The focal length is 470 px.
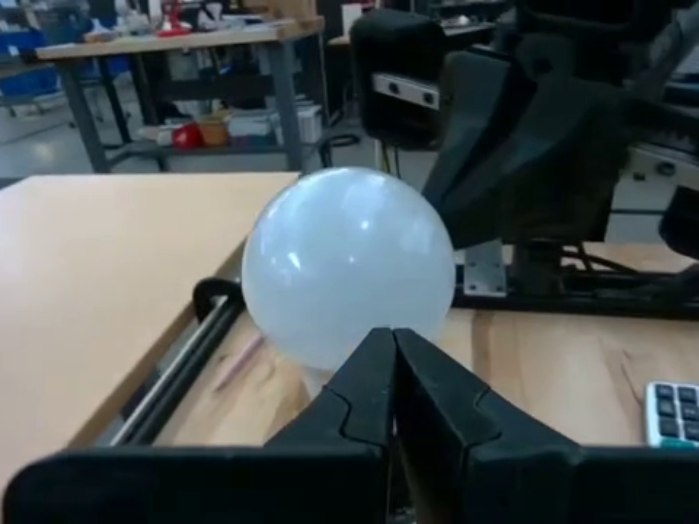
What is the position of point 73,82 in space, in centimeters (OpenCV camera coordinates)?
(-145.2, -94.6, 246.7)

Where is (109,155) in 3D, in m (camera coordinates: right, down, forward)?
(-1.399, -0.625, 2.744)

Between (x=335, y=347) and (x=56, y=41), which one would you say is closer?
(x=335, y=347)

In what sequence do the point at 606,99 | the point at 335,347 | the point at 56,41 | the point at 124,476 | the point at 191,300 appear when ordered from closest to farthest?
the point at 124,476 → the point at 335,347 → the point at 606,99 → the point at 191,300 → the point at 56,41

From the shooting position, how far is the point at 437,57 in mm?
213

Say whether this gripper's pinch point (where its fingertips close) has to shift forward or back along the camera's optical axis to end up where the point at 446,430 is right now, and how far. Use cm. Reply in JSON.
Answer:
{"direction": "back", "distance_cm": 4.5}

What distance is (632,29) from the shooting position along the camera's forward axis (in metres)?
0.168

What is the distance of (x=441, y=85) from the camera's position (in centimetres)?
19.5

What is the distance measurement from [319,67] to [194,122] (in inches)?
31.00

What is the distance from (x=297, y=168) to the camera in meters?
2.456

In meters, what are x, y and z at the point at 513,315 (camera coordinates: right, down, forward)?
(0.193, 0.063, 0.554)

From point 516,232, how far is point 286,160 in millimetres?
2436

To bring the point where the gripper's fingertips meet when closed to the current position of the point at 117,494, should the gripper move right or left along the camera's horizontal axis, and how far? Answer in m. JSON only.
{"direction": "left", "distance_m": 0.027}

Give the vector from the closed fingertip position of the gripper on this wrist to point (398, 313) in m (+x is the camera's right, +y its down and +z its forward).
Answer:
(0.003, -0.006, 0.021)

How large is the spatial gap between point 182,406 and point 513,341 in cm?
35.3

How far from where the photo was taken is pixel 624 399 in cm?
42.9

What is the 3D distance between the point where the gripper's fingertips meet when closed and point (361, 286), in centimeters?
2.4

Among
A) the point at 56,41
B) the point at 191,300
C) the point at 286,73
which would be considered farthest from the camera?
the point at 56,41

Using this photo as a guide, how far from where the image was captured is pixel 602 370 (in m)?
0.464

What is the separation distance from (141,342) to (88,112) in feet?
8.103

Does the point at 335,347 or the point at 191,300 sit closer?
the point at 335,347

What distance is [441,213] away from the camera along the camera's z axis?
0.164 metres

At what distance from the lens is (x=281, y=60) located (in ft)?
7.457

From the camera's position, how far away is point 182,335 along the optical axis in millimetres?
588

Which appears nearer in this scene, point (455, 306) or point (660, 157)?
point (660, 157)

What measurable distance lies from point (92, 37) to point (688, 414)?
286.9cm
